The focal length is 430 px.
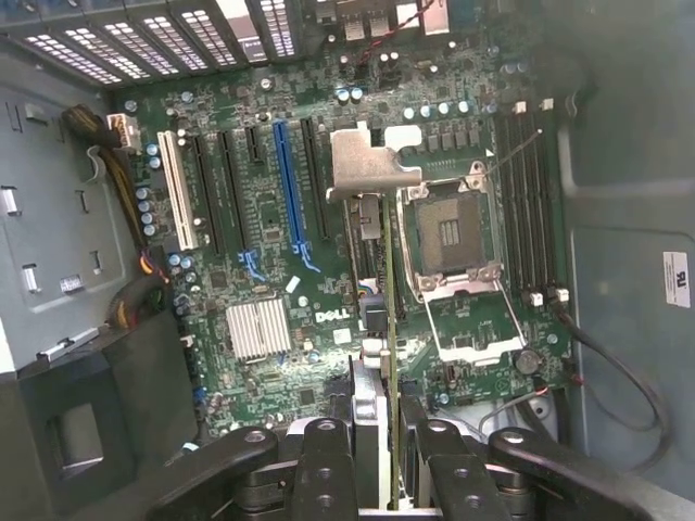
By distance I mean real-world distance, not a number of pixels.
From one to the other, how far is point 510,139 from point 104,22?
271mm

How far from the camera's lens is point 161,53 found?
261mm

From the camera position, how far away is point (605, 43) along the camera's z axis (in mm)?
261

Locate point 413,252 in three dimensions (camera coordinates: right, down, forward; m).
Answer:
(0.052, -0.011, 0.332)

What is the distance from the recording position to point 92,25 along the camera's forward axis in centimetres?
21.3

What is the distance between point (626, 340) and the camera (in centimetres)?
28.4

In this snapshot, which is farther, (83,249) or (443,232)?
(443,232)

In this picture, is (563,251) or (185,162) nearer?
(185,162)

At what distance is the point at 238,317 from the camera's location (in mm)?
326

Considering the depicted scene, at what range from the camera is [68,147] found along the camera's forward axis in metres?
0.258

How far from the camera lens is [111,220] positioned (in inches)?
11.52

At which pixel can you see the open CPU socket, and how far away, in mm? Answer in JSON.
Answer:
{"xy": [451, 228], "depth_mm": 330}

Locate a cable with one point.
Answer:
(608, 358)

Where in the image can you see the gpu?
(367, 168)

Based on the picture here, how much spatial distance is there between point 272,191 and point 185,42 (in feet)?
0.367

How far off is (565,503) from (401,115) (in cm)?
28.1

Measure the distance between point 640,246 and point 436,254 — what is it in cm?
13.2

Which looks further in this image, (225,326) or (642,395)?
(225,326)

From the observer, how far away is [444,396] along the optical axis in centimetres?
34.9

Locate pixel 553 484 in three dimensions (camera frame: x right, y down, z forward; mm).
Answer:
(45, 48, 92)
